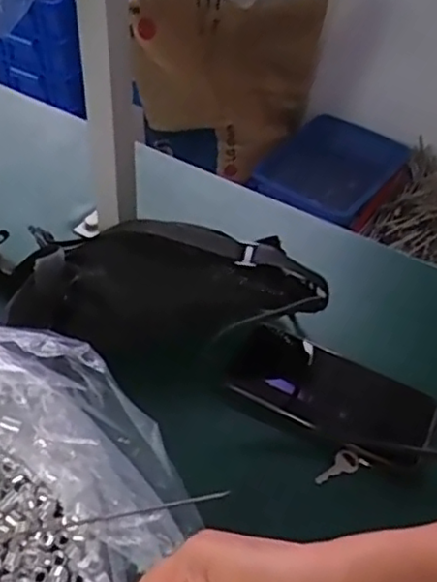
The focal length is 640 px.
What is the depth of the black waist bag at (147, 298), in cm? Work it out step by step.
Edges: (14, 276), (329, 290)
True size ≈ 26.8 cm
Size in pixels = √((329 − 14)² + (290 − 276)²) = 315 px
Depth = focal length × true size / size in pixels = 640 × 26.8 / 315 = 54.5 cm
